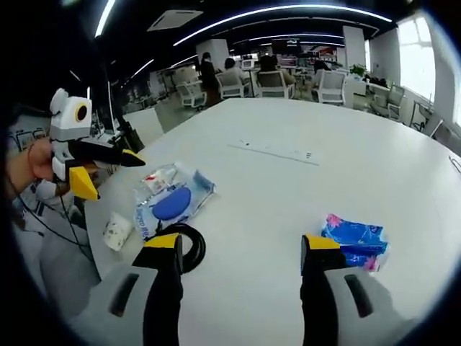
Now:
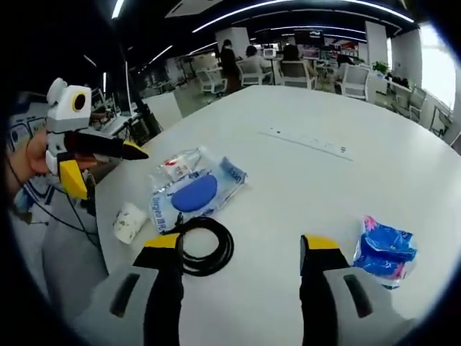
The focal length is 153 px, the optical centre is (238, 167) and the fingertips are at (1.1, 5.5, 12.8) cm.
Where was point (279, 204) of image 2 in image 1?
[246, 209]
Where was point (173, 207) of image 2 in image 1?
[154, 216]
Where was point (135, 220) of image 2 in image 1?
[122, 229]
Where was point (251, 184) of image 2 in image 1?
[219, 193]
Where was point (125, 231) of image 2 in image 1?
[114, 239]
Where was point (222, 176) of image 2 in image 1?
[195, 187]
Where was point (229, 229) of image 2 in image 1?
[201, 233]
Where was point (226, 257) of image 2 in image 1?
[198, 258]
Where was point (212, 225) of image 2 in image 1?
[187, 230]
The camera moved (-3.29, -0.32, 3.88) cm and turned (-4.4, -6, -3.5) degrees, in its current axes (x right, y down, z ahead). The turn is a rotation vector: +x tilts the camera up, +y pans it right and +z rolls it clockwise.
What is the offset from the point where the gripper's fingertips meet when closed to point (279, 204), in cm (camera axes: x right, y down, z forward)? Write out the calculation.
Match in image 1: (246, 209)
Lens distortion: too large to triangulate
Depth by eye ≈ 26.1 cm
Right of the camera ≈ 7.5 cm
Down from the camera ≈ 6.6 cm
Offset = (right, down, depth) - fingertips = (7.5, 6.6, 26.1) - (1.1, 5.5, 12.8) = (6.4, 1.1, 13.3) cm
Between the fingers? no
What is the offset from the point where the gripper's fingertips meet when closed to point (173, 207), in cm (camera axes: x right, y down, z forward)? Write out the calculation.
Match in image 1: (154, 216)
Lens distortion: too large to triangulate
Depth by eye ≈ 29.4 cm
Right of the camera ≈ -13.6 cm
Down from the camera ≈ 8.4 cm
Offset = (right, down, depth) - fingertips = (-13.6, 8.4, 29.4) - (1.1, 5.5, 12.8) = (-14.7, 2.9, 16.6) cm
Between the fingers? no
